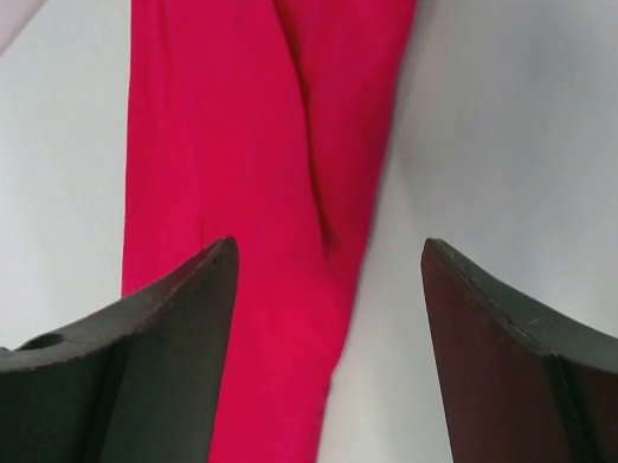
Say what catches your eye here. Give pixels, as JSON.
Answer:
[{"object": "shirt", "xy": [263, 205]}]

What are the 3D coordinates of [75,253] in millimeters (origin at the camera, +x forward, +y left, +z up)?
(426, 221, -21)

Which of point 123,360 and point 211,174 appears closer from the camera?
point 123,360

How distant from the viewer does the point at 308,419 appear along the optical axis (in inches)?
10.70

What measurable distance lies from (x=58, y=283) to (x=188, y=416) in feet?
1.342

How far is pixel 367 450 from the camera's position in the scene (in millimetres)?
261

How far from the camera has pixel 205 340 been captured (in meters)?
0.107

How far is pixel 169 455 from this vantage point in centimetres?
9.1

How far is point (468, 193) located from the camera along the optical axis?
22.4cm

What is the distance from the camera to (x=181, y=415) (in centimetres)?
9.6

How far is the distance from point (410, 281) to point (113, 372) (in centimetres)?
19.1

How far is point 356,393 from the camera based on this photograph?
0.863 feet

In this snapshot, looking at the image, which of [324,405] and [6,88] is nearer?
[324,405]

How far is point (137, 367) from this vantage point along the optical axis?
0.076m

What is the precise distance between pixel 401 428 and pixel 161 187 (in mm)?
231

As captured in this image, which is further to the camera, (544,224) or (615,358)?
(544,224)

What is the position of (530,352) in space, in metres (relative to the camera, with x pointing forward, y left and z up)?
(0.070, -0.036, -0.020)

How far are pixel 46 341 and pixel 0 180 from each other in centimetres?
49.0
